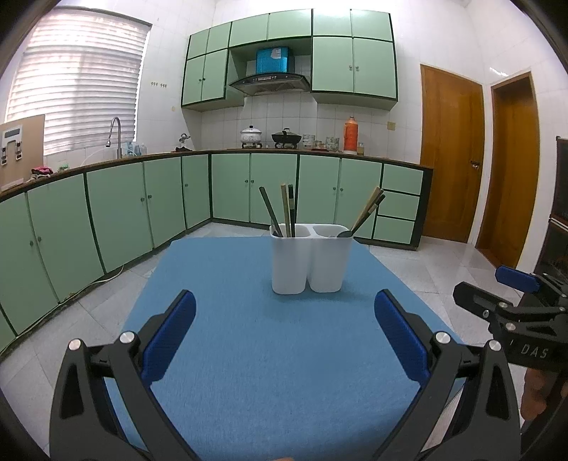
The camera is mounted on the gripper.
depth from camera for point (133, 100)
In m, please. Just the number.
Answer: 1.44
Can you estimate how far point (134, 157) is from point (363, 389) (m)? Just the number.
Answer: 1.69
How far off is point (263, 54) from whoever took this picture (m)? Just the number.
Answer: 1.76
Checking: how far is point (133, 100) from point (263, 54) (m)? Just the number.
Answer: 1.44
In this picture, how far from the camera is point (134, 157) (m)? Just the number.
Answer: 1.20
